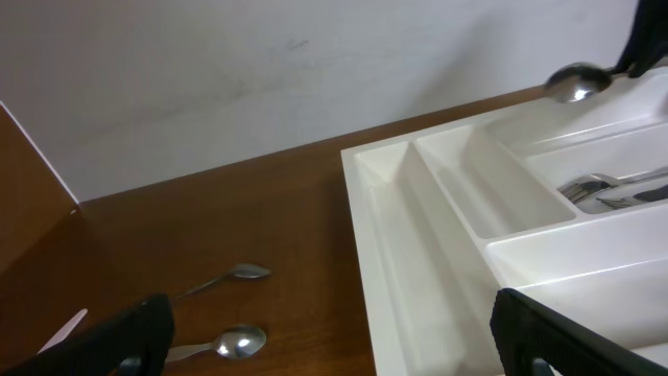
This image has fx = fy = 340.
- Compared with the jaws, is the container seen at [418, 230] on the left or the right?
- I'd say right.
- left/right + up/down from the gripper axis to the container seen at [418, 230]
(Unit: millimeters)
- Shift 89 mm to the right and 129 mm down.
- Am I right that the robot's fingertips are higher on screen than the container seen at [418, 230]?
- No.
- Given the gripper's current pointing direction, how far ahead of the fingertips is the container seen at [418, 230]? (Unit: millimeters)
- Roughly 238 mm ahead of the tips.
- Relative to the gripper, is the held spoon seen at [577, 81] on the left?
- no
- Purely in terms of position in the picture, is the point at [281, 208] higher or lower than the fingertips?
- The point at [281, 208] is higher in the picture.
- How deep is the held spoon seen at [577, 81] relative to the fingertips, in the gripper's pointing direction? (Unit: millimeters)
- Something like 272 mm.
